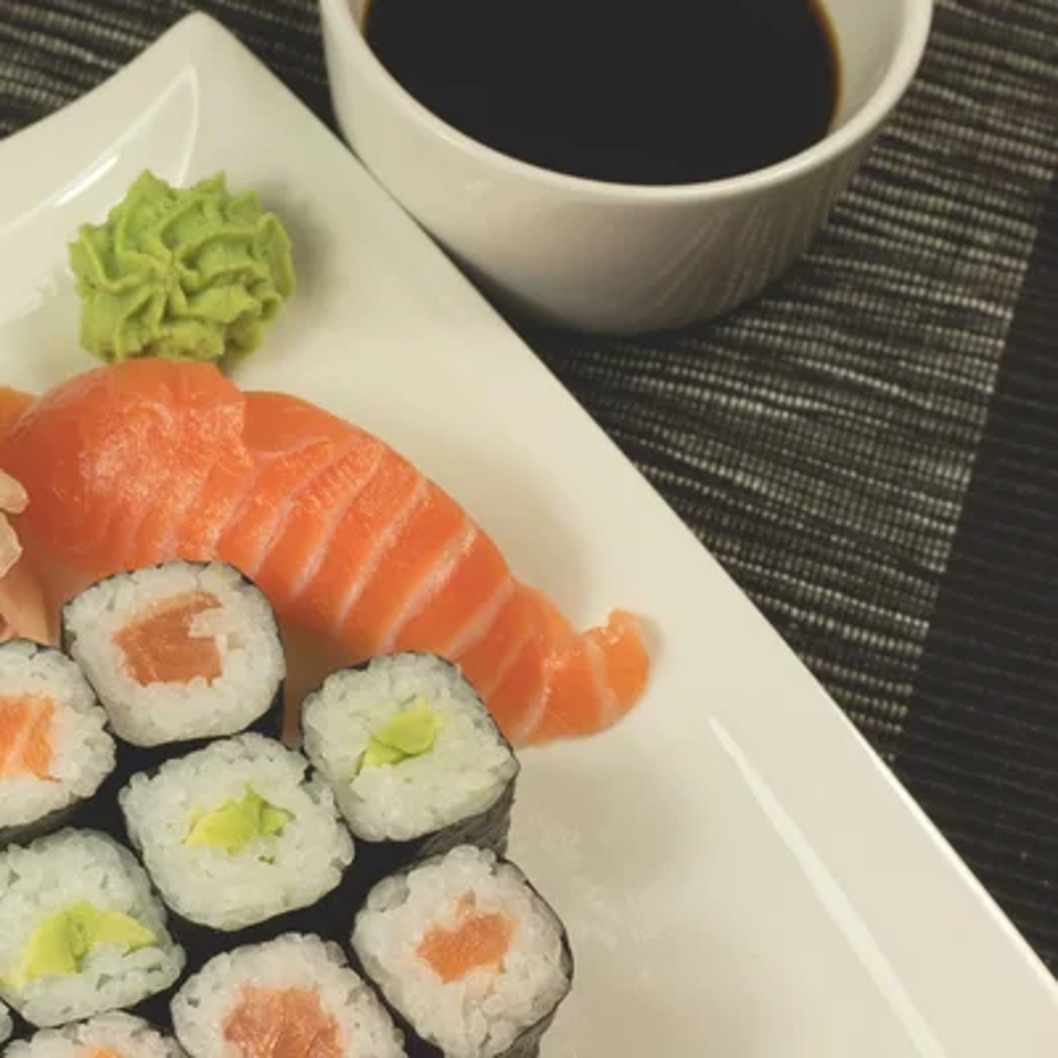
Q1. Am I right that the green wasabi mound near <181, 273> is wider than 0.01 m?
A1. yes

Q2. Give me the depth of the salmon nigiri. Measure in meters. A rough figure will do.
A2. 0.31 m

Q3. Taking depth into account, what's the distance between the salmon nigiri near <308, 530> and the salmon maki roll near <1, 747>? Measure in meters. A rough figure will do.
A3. 0.05 m

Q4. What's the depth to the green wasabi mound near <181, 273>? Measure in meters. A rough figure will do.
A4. 0.33 m

